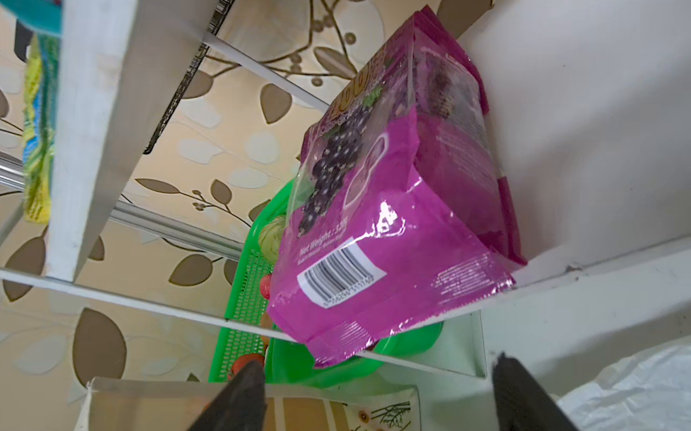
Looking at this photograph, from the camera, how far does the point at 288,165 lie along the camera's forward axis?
2.301 feet

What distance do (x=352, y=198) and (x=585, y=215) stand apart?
0.100 meters

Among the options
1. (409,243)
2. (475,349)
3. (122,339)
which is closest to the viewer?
(409,243)

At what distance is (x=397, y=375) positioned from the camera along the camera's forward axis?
17.41 inches

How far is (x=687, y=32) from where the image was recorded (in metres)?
0.125

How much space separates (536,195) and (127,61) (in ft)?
0.541

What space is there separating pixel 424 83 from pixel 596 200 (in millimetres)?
90

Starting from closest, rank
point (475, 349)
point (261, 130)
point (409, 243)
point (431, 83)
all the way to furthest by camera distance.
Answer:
point (409, 243)
point (431, 83)
point (475, 349)
point (261, 130)

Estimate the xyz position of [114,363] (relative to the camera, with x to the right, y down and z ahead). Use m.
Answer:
(-0.439, 0.262, 0.773)

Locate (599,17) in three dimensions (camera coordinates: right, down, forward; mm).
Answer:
(130, -95, 162)

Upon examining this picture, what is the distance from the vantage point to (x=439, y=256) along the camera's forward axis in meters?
0.145

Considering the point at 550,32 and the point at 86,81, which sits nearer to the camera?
the point at 86,81

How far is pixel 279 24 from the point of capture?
1.538ft

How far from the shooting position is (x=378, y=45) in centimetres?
47.8

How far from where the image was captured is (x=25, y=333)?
720mm

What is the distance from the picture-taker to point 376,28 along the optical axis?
45.9 centimetres

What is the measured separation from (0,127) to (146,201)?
0.262m

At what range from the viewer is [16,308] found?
0.726 meters

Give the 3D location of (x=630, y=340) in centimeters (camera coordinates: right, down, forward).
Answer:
(20.8, 8.5, 25.0)

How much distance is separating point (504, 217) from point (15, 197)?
0.955 m

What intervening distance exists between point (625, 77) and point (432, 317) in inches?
5.36

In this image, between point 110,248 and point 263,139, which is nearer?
point 263,139

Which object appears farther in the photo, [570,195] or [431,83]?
[431,83]
